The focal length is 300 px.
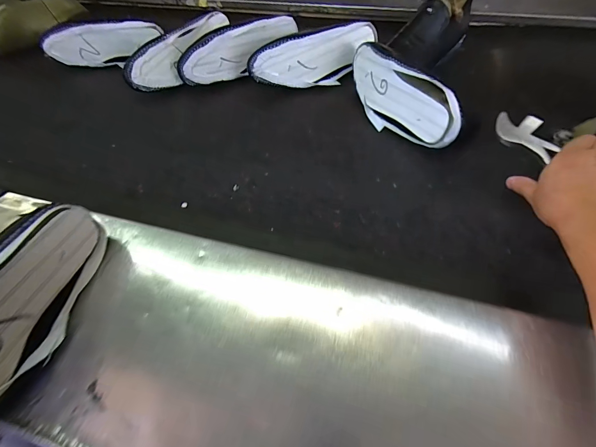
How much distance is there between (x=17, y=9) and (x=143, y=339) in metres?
0.957

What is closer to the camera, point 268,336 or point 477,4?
point 268,336

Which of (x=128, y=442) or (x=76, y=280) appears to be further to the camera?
(x=76, y=280)

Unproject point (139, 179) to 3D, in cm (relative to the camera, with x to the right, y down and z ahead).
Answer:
(-26.2, -7.3, 49.7)

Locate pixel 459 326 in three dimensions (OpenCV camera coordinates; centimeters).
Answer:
(15.4, 9.9, 28.8)

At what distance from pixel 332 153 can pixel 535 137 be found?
26.6 cm

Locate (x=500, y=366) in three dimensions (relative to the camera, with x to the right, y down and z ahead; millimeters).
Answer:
(178, 126, 265)

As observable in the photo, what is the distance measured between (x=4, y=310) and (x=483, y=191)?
22.29 inches

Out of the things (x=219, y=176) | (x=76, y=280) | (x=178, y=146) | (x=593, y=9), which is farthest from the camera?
(x=593, y=9)

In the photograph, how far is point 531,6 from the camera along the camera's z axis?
0.671 metres

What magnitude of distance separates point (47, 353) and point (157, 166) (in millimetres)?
314

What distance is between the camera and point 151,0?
82.1 cm

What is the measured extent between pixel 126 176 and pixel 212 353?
0.360 m

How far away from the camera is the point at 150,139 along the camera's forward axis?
1.878 feet

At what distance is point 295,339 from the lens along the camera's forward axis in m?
0.293

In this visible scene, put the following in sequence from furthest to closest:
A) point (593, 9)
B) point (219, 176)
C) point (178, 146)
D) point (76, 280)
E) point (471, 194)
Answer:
1. point (593, 9)
2. point (178, 146)
3. point (219, 176)
4. point (471, 194)
5. point (76, 280)

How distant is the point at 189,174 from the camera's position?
19.28 inches

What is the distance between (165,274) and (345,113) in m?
0.404

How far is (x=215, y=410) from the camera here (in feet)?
0.869

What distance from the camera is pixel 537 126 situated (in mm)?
374

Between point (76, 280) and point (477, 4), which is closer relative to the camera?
point (76, 280)

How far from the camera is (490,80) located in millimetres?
566

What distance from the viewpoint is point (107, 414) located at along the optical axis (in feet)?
0.878
